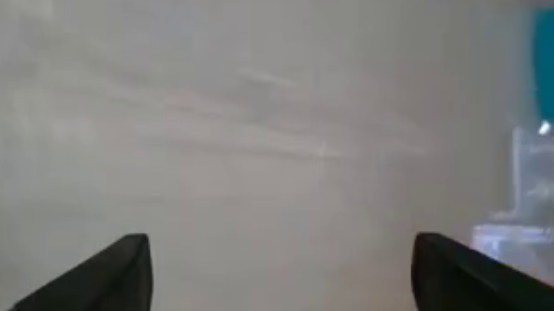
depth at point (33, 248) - 0.129 metres.
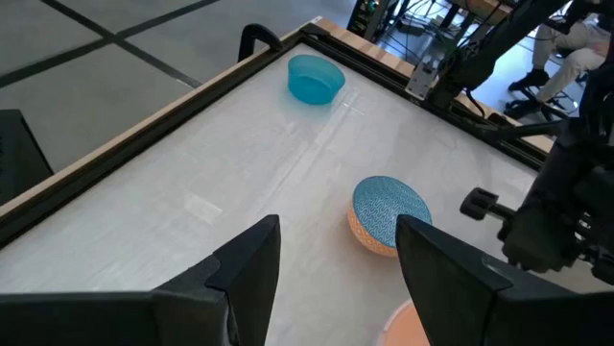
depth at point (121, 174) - 0.411 metres.
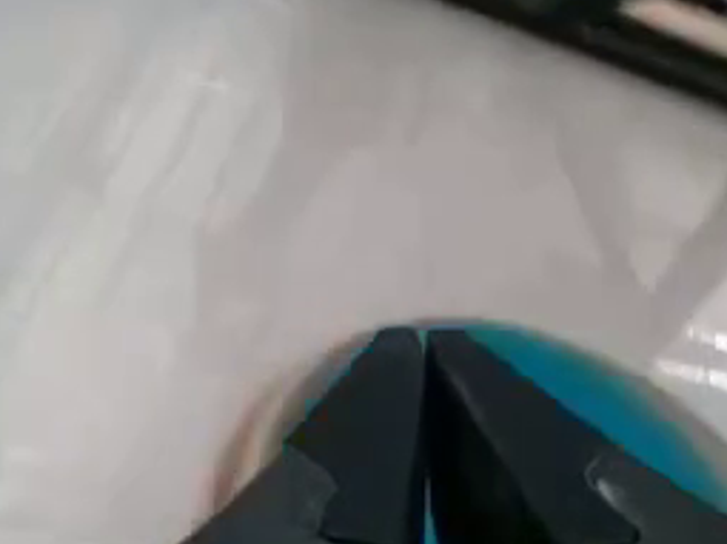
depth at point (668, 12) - 0.833 metres.
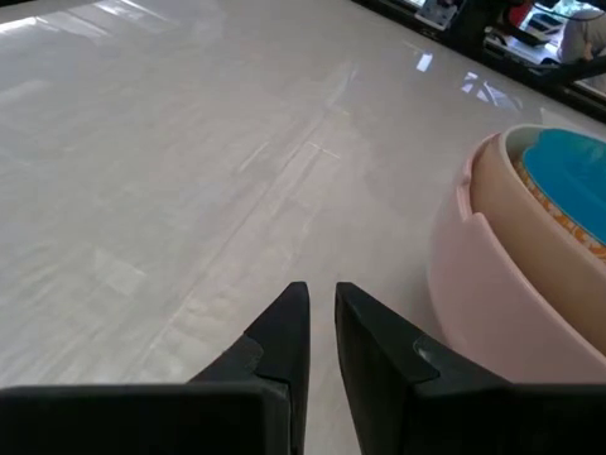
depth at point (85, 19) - 0.363 metres.
